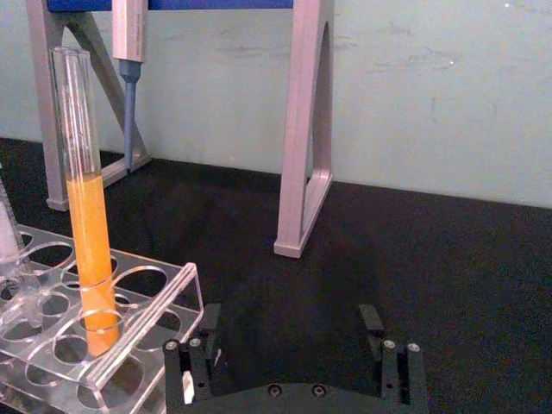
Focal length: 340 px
Input: In this image, is pixel (x=222, y=59) over 0.3 meters away from the camera? Answer in JSON.
Output: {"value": true}
Input: Which object has the greater depth, pixel (x=101, y=119) or pixel (x=436, y=225)? Answer in JSON.
Output: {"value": "pixel (x=101, y=119)"}
Input: is pixel (x=531, y=138) further away than 0.6 meters from cam
Answer in JSON.
Output: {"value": false}
Input: How far is it from pixel (x=531, y=138) over to pixel (x=440, y=260)? Use m. Answer in JSON.
Output: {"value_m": 0.187}
Input: Can you tell how far pixel (x=440, y=260) is from the camera? Use m. Answer in JSON.
Output: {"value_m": 0.310}
Input: Estimate the true distance between pixel (x=517, y=376) and pixel (x=436, y=225). Use m. Answer in JSON.
Output: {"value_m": 0.171}
Input: Tell me how much more distant pixel (x=210, y=267) is than pixel (x=517, y=376). Use m. Answer in JSON.
Output: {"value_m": 0.092}
Input: How far off is pixel (x=210, y=267) from pixel (x=222, y=59)? Use m. Answer in JSON.
Output: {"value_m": 0.273}
